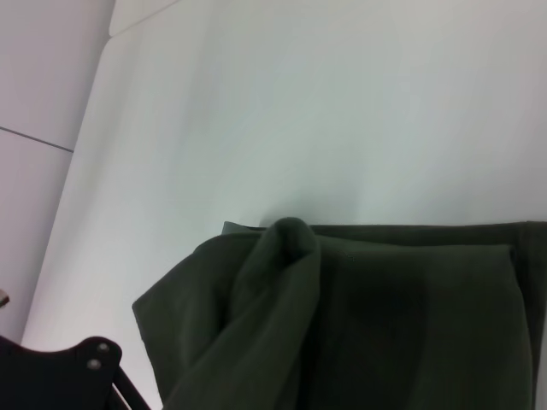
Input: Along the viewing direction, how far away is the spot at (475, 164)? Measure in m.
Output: 0.293m.
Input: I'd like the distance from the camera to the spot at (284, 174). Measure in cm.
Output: 42.1cm.
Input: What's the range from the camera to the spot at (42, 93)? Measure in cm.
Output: 87.4cm.
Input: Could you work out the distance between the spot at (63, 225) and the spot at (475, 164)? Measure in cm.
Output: 71.0cm.
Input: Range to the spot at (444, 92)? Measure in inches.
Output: 12.6in.
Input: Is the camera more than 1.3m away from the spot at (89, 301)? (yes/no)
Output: No.
